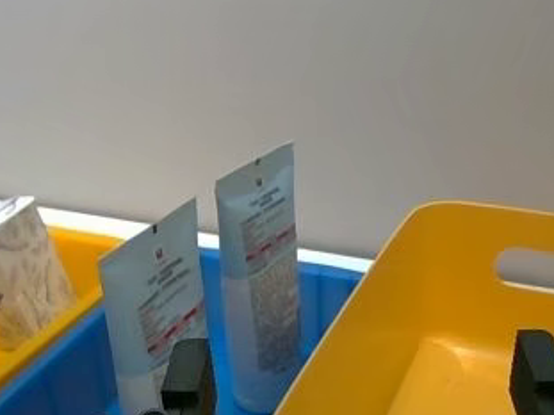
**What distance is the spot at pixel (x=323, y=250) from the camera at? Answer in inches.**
27.5 in.

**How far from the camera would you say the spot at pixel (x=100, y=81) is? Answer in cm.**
71.4 cm.

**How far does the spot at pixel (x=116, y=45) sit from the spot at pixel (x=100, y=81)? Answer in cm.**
4.3 cm.

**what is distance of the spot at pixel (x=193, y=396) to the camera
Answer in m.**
0.165 m.

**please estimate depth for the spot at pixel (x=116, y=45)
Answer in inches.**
27.2 in.

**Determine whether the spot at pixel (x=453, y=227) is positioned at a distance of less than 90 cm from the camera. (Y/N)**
Y.

